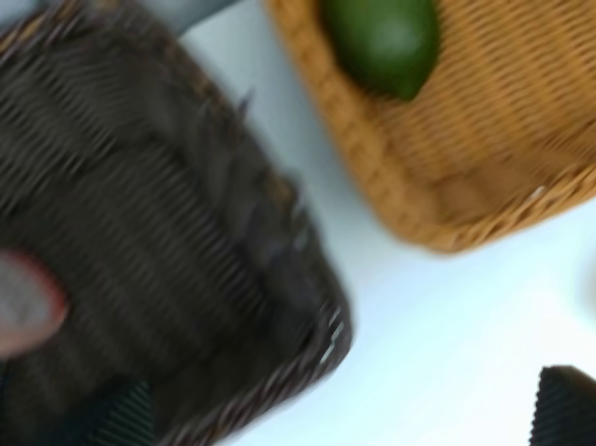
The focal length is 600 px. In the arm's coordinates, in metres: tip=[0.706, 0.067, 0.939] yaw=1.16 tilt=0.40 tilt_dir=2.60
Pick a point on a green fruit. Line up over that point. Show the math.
Green fruit: at (384, 34)
Spot straight below the gripper: (308, 292)
Gap right in the image ≈ 0.040 m
Gap up in the image ≈ 0.135 m
Image right, in the arm's axes = (cos(yaw), sin(yaw)) = (cos(1.16), sin(1.16)) = (0.399, 0.917)
Image up, in the arm's axes = (-sin(yaw), cos(yaw)) = (-0.917, 0.399)
Move = gap right × image right + gap up × image up = 0.040 × (0.399, 0.917) + 0.135 × (-0.917, 0.399) = (-0.108, 0.091) m
New position = tip + move = (0.706, 0.067) + (-0.108, 0.091) = (0.598, 0.158) m
Length of the move = √((-0.108)² + 0.091²) = 0.141 m
Already lined up (within 0.02 m)? 0.141 ≥ 0.02, so no
